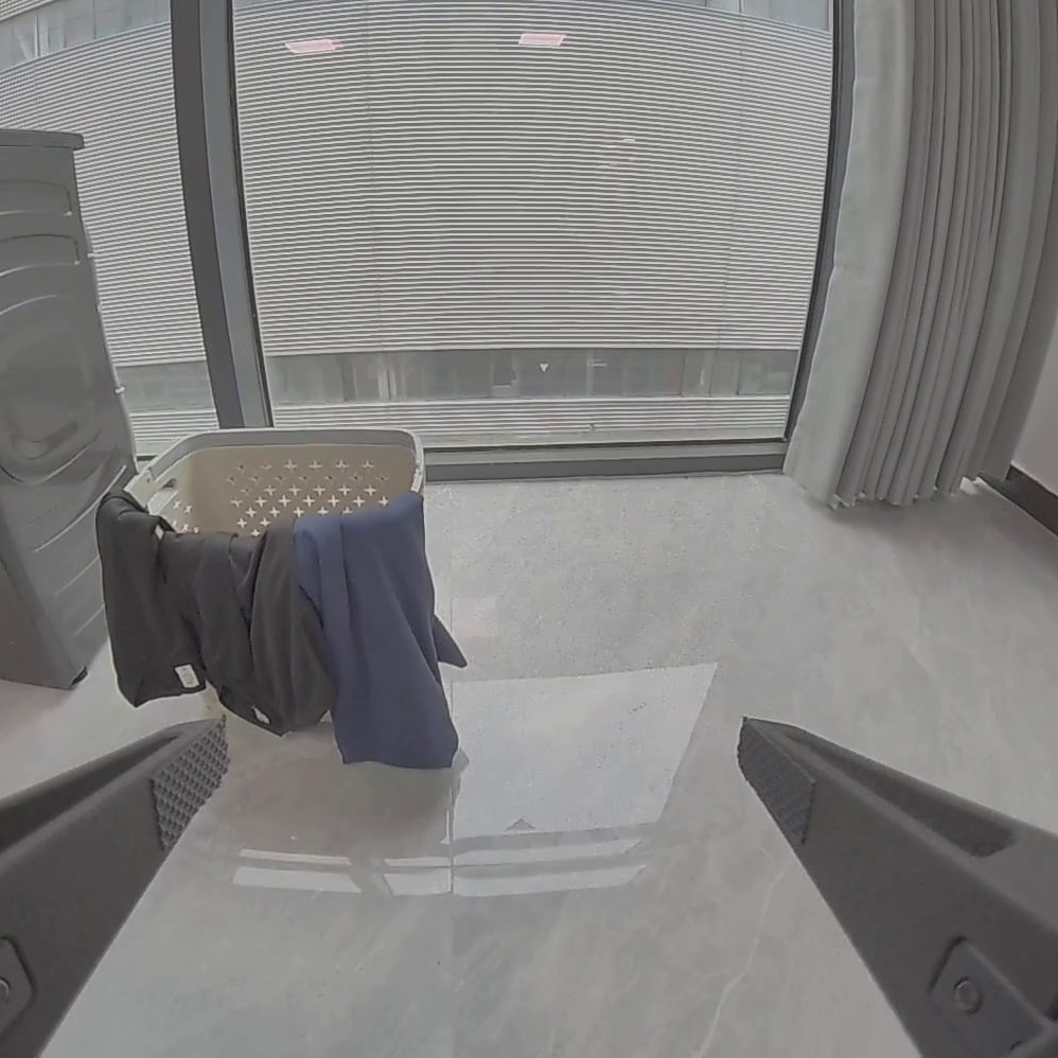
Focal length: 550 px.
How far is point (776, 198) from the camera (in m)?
1.19
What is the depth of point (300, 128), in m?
1.09
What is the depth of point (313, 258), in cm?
121.3
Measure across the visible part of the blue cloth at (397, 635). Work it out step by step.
Real size ≈ 13.4 cm
Edge pixels: (327, 653), (442, 625)
Size in pixels = √((442 - 327)² + (653 - 625)²) = 118 px
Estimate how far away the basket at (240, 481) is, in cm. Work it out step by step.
Real size ≈ 40.9 cm
Edge pixels: (129, 485), (423, 477)
Size in pixels = √((423 - 129)² + (485 - 477)²) = 294 px
Distance = focal length · real size / size in pixels = 550 · 40.9 / 294 = 76.5 cm
